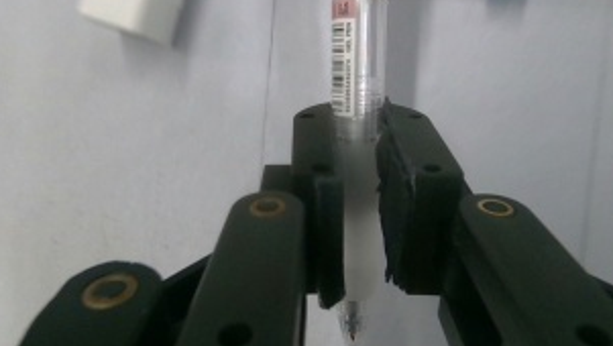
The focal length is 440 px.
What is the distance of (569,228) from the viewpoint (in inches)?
4.62

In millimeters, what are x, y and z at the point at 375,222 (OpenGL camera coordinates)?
(16, -11, -101)

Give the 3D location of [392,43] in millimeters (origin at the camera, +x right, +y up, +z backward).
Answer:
(24, 36, -124)

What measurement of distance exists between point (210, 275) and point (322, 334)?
0.259 feet

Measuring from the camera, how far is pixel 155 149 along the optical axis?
13.9 cm

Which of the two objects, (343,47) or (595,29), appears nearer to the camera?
(343,47)

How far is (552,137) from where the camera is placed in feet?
0.386

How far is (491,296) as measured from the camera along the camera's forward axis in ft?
0.202

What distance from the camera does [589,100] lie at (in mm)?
116

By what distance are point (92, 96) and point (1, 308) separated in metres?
0.078

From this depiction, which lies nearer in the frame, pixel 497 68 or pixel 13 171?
pixel 497 68

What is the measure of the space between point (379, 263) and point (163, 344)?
54mm

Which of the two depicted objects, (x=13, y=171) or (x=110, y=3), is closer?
(x=110, y=3)

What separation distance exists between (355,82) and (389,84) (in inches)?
1.37

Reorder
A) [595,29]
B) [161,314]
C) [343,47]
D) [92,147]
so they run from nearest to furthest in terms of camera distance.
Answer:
1. [161,314]
2. [343,47]
3. [595,29]
4. [92,147]

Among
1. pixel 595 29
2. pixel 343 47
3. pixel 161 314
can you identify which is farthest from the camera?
pixel 595 29

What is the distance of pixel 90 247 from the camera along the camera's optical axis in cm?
14.4

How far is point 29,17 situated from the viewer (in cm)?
14.5

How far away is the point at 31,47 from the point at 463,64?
134 mm

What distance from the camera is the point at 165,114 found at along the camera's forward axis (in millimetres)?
138

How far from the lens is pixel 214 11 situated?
134 millimetres

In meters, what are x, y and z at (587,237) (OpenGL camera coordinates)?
(0.077, -0.018, -0.117)

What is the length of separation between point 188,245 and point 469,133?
9.0 cm
